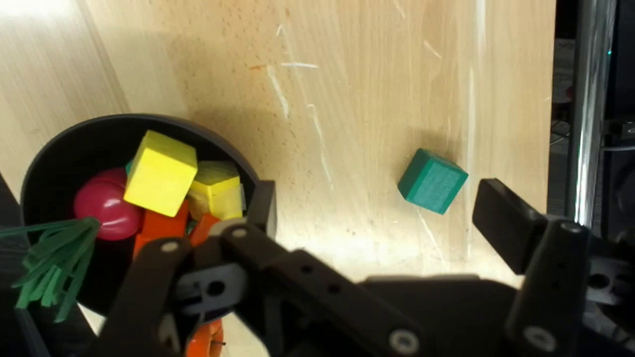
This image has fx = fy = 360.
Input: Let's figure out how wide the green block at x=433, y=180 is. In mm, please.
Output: I'd put it at 45 mm.
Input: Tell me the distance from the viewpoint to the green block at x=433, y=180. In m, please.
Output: 0.29 m or so.
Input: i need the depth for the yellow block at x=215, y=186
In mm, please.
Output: It's about 266 mm away.
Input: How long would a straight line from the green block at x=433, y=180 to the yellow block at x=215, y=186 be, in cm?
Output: I'd say 17 cm.
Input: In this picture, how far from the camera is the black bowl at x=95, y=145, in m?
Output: The camera is 0.26 m from the black bowl at x=95, y=145.
